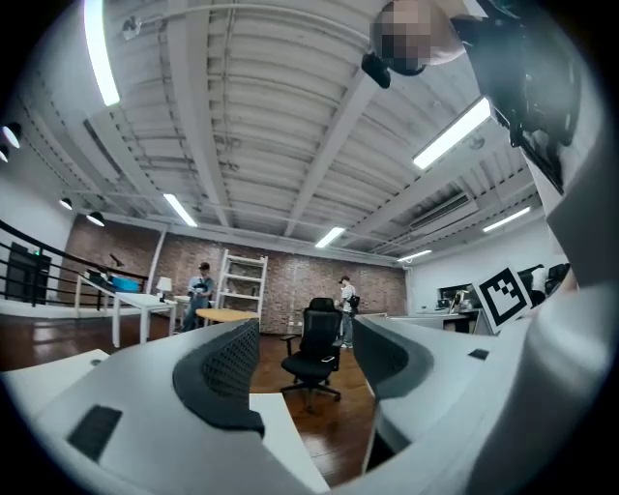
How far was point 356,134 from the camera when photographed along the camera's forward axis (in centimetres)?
153.2

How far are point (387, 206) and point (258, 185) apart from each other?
102.58 inches

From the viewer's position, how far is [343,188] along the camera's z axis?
250.9 centimetres

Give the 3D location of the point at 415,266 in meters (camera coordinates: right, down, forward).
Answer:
(4.632, 0.948, 5.273)

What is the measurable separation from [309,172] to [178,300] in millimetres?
3626

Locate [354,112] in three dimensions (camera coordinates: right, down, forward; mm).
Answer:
(455, -1230, 1047)

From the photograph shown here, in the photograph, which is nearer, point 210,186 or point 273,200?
point 210,186

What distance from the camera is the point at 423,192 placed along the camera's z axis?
6.467 ft

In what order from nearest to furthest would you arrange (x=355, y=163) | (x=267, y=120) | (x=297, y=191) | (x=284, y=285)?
1. (x=267, y=120)
2. (x=355, y=163)
3. (x=297, y=191)
4. (x=284, y=285)

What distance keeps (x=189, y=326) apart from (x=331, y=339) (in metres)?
2.429

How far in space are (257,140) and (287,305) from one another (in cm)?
385.3

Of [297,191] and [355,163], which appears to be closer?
[355,163]

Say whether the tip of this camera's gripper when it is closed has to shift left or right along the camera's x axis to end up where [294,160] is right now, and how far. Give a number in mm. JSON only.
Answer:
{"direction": "left", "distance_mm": 175}

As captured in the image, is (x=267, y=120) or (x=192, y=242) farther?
(x=192, y=242)

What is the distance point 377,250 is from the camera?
4.873 metres

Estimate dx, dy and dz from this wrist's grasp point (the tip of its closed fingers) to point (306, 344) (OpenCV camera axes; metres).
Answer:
(-0.003, 1.202, 1.490)

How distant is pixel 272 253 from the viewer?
423.6 centimetres

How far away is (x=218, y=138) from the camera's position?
1591 mm

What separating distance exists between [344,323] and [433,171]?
3.458 meters

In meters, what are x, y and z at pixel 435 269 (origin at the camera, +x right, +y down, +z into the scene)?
(4.924, 0.960, 4.404)

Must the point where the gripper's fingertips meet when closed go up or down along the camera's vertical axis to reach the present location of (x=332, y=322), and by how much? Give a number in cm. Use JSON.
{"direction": "down", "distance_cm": 91.1}

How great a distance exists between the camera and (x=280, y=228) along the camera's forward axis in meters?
4.157

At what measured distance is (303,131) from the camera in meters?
1.562

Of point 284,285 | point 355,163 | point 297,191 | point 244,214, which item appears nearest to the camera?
point 355,163

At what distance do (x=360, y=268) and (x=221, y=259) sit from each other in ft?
14.874

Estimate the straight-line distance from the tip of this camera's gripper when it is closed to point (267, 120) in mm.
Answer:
2068

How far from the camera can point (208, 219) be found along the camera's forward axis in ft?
12.413
